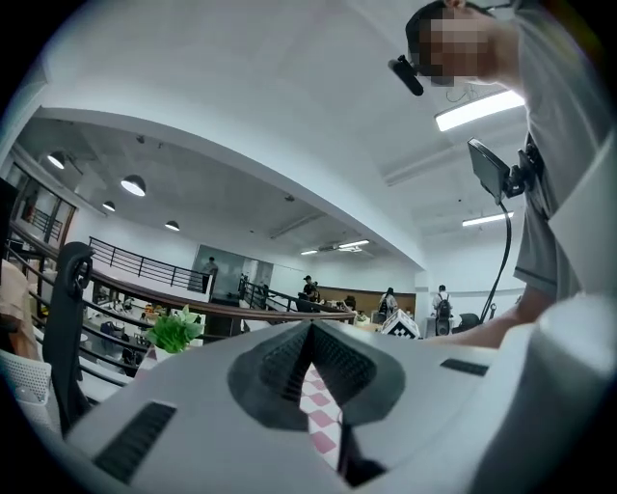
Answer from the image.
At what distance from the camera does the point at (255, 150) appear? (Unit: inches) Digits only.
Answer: 43.4
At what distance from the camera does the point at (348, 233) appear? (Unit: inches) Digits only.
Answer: 210.2
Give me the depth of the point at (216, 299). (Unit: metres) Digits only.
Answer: 5.346
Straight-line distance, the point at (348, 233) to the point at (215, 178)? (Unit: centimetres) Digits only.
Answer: 467.3
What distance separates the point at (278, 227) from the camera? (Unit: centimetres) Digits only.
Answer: 576.9
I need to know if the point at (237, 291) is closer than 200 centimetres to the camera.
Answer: No.
